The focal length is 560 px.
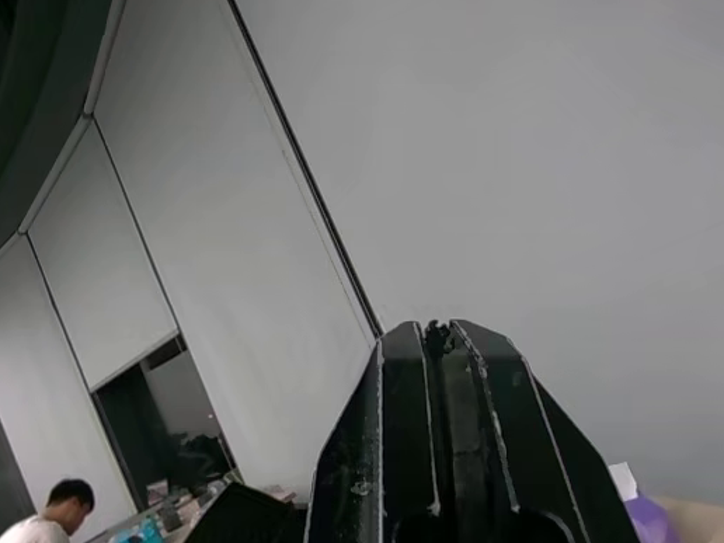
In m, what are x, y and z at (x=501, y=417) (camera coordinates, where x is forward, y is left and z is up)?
(0.067, -0.017, -0.018)

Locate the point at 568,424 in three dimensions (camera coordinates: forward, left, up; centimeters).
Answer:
(6.7, -2.5, -1.9)

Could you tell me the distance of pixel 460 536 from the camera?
0.061 metres

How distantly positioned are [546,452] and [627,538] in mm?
12

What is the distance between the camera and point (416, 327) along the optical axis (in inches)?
3.72

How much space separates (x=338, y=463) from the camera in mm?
65

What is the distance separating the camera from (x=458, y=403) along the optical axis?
0.073 meters

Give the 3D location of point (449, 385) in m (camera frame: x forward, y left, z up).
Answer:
(0.076, -0.012, -0.016)

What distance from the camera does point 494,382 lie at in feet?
0.238

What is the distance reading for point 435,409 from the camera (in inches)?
2.81

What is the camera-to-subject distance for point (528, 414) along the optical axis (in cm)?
6.8

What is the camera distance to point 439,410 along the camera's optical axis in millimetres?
72

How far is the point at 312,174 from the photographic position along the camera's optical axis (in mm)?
1361
